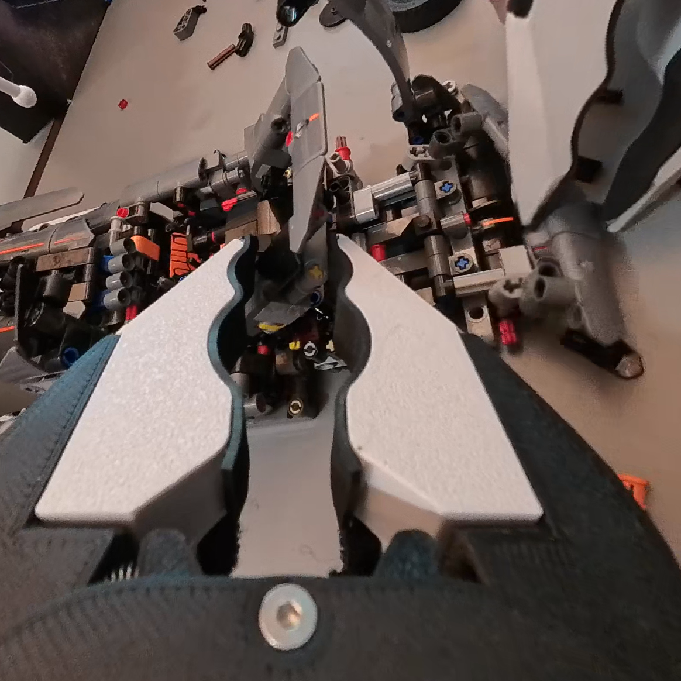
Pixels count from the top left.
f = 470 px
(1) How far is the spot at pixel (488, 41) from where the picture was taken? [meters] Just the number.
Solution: 0.214
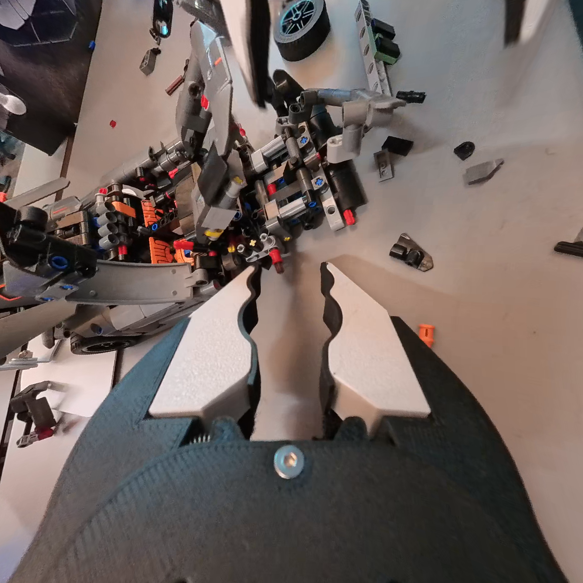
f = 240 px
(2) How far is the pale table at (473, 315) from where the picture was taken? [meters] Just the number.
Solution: 0.118
